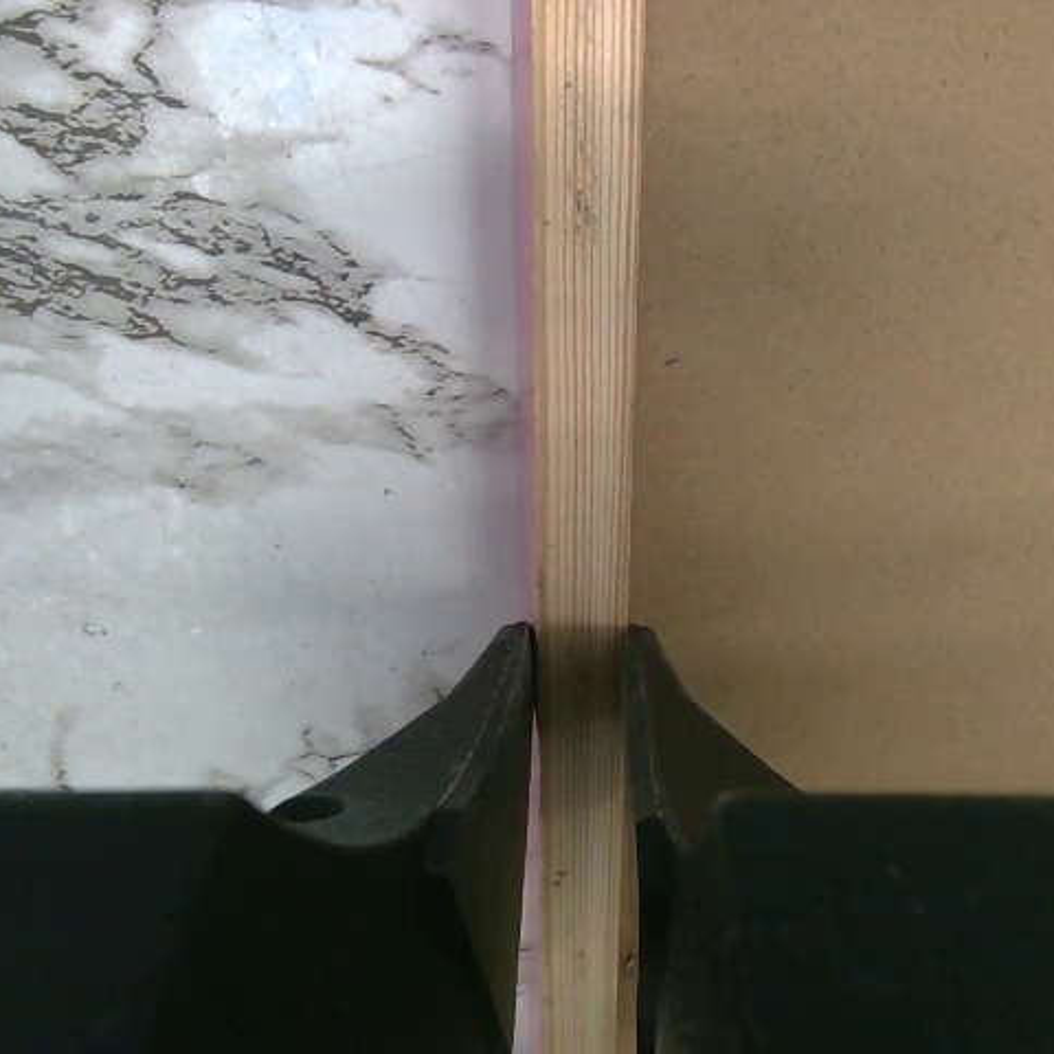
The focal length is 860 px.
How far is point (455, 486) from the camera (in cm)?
14.8
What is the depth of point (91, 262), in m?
0.124
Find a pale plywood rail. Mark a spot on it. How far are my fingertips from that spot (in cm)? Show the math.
Where the fingertips would meet: pixel (580, 647), depth ≈ 14.9 cm
Pale plywood rail: pixel (585, 45), depth ≈ 12.0 cm
Ahead = object depth - fingertip depth = 12.0 - 14.9 = -2.9 cm
Right of the fingertips ≈ 0.2 cm
Down from the fingertips ≈ -8.8 cm
Total distance = sqrt(ahead^2 + right^2 + down^2) = sqrt((-2.9)^2 + 0.2^2 + (-8.8)^2) = 9.3 cm
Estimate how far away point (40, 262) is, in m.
0.123
